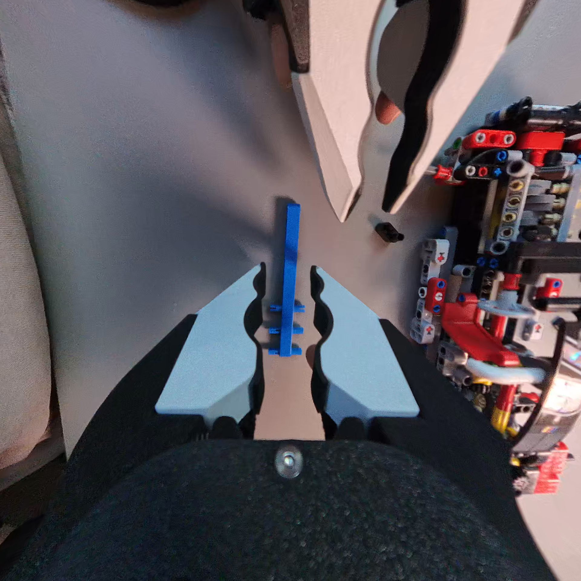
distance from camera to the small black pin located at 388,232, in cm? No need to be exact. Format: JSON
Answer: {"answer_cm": 16}
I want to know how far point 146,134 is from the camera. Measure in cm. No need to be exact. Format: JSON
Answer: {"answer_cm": 14}
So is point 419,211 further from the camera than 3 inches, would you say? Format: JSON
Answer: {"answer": true}
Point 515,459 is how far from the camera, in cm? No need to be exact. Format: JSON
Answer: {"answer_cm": 15}
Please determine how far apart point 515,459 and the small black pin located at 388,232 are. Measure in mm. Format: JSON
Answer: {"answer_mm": 162}
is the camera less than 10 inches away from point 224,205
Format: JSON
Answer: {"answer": true}
